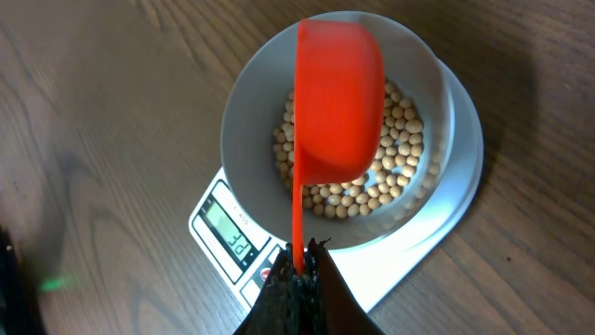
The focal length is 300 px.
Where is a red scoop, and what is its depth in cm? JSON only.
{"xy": [339, 102], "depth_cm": 9.7}
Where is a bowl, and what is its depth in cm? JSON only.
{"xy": [244, 111], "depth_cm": 18.2}
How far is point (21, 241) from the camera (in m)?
0.410
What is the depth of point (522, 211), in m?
0.176
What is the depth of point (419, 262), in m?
0.197
